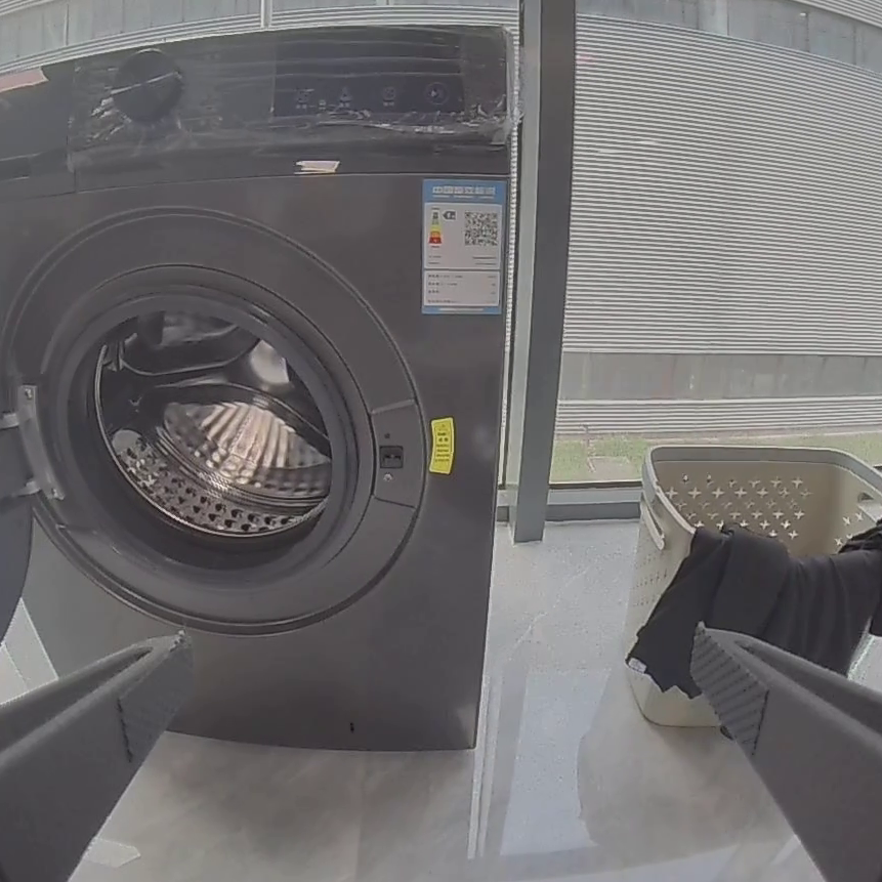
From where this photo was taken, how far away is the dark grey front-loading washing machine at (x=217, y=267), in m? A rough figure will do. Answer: 0.42 m
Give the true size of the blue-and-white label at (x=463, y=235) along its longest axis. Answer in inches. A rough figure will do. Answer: 4 in
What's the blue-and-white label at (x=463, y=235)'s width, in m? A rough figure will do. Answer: 0.07 m
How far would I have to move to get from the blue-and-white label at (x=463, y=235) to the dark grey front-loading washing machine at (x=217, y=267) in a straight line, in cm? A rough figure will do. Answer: 21 cm
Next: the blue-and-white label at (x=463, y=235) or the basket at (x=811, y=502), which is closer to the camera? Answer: The blue-and-white label
